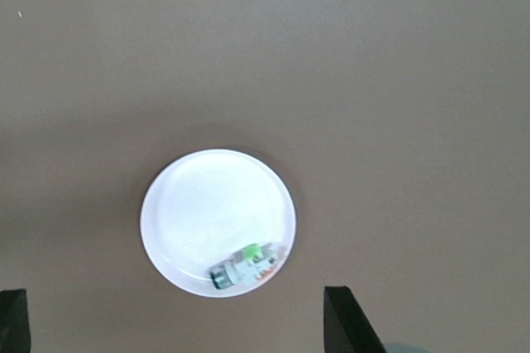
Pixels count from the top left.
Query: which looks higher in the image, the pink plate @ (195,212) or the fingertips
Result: the pink plate @ (195,212)
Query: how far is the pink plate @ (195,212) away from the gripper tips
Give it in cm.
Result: approx 44.9 centimeters
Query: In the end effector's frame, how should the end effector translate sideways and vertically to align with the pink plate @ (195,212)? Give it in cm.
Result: left by 0.2 centimeters; down by 10.9 centimeters
